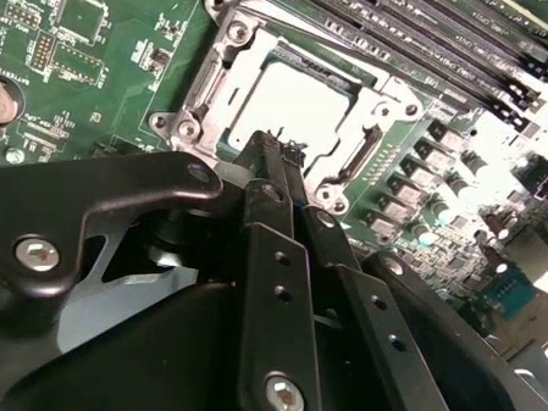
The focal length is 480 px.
- dist the surface at <127, 142> to the surface at <139, 183>: 12.2 cm
- the surface at <139, 183> depth value: 9.7 cm
- the surface at <127, 142> depth: 21.1 cm
- the surface at <199, 115> to the surface at <211, 72> straight line: 2.1 cm
- the surface at <78, 150> distance from lens: 21.2 cm
- depth of the surface at <199, 115>: 20.4 cm
